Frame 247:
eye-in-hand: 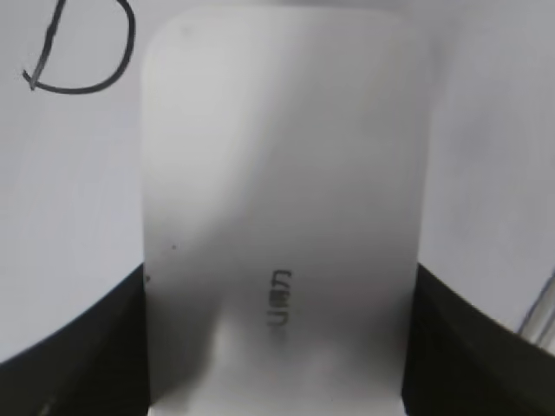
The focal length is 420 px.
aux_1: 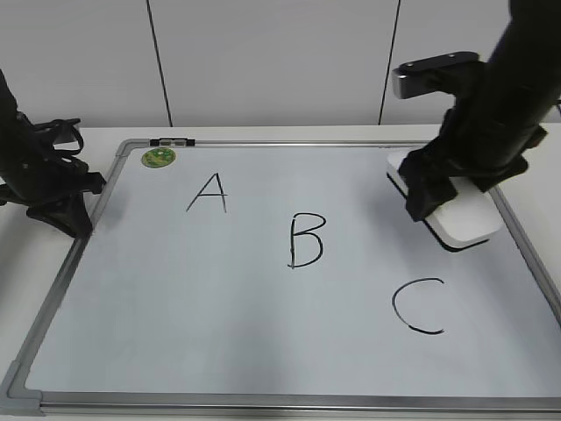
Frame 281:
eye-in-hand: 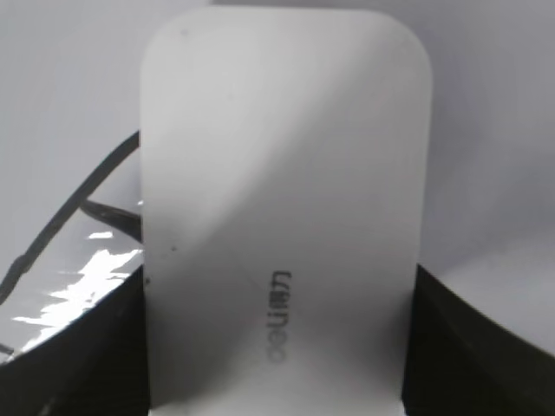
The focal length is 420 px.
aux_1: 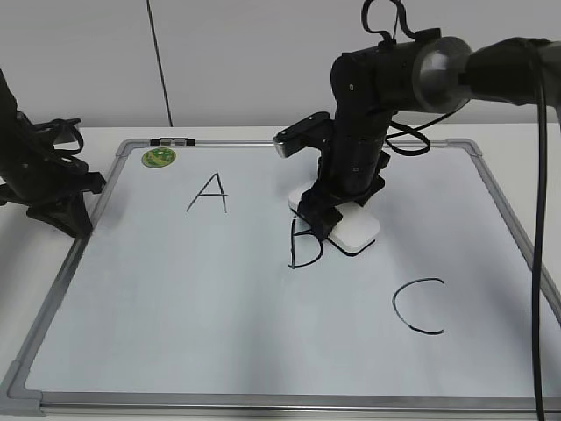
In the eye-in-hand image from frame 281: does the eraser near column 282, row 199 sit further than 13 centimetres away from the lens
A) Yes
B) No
B)
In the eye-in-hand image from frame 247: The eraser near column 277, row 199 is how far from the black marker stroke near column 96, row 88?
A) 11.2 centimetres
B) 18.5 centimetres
B)
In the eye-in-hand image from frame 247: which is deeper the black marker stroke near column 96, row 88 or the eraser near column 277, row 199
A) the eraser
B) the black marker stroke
B)
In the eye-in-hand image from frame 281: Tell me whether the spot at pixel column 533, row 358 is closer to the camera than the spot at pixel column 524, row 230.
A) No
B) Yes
B)
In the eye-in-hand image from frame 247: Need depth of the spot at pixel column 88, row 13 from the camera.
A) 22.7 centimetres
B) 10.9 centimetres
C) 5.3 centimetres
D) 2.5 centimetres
A)
